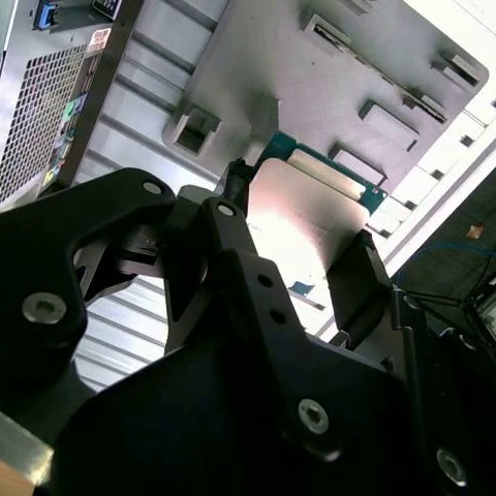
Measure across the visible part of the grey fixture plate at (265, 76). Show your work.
Real span: about 24.0 cm
Opposite edges: (192, 76), (467, 102)
Apparent span = sqrt((467 - 192)^2 + (102 - 76)^2) = 276 px
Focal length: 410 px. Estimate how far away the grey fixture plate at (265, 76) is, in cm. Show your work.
Depth = focal length * real span / apparent span = 410 * 24.0 / 276 = 35.7 cm
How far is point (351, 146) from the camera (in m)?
0.38
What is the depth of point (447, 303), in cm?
136.9
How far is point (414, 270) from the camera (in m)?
1.44
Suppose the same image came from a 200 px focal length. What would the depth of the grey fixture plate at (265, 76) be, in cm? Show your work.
Depth = focal length * real span / apparent span = 200 * 24.0 / 276 = 17.4 cm
